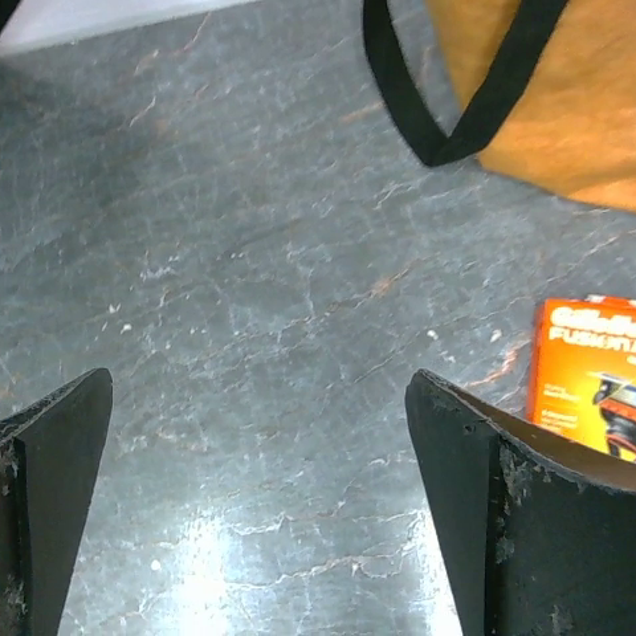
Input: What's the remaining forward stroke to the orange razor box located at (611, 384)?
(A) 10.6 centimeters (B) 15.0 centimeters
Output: (A) 10.6 centimeters
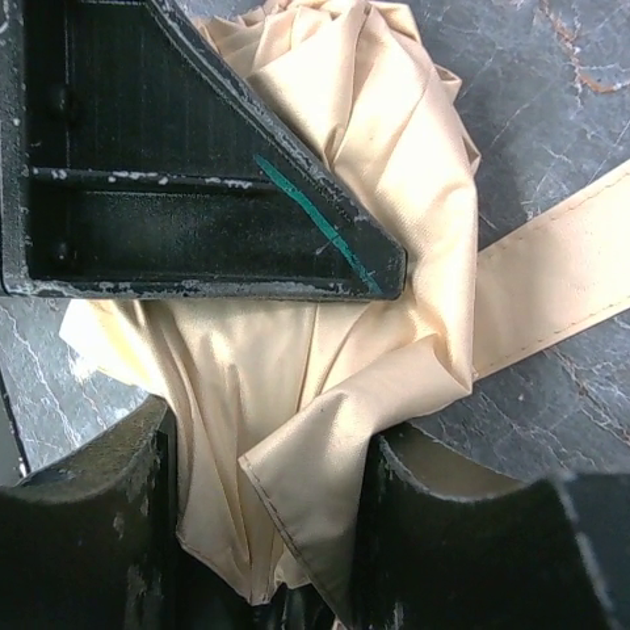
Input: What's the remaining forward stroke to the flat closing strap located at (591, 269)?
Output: 0.7 centimeters
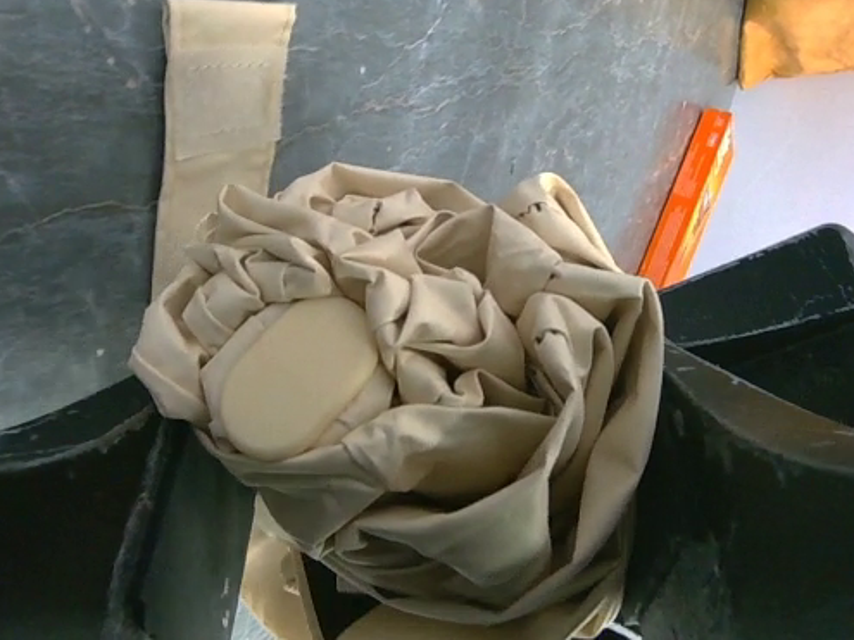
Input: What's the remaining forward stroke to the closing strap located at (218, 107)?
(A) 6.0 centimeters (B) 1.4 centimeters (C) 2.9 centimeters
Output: (C) 2.9 centimeters
